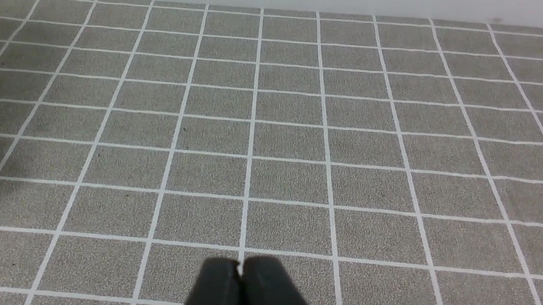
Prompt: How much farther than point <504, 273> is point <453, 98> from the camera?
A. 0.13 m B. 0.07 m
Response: A

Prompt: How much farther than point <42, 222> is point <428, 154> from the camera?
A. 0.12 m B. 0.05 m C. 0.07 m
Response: C

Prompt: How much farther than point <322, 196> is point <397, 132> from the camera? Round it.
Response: 0.06 m

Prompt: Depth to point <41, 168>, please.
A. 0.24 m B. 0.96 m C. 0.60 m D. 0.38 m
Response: D

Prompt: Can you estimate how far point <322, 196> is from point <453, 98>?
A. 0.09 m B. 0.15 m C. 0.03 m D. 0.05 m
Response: B

